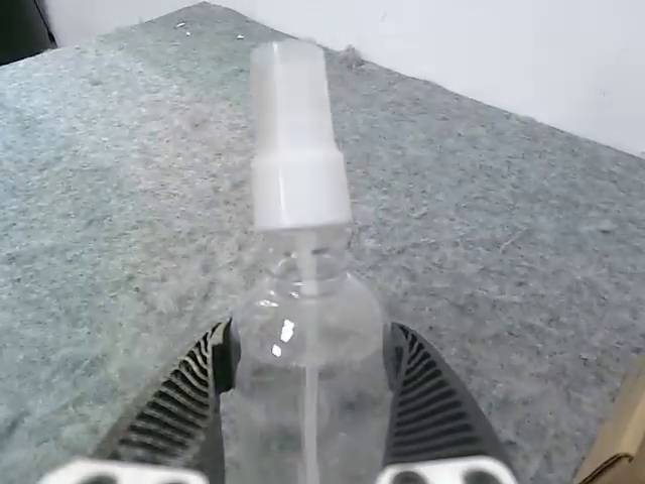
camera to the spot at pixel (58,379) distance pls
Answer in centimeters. Approximately 22.3 centimeters.
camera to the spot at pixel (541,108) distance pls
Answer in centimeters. Approximately 39.2 centimeters.
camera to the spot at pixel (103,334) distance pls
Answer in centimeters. Approximately 24.1 centimeters.
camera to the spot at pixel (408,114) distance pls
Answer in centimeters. Approximately 39.7 centimeters.
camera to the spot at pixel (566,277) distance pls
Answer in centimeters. Approximately 27.3 centimeters.
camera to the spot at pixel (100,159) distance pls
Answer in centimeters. Approximately 34.3 centimeters.
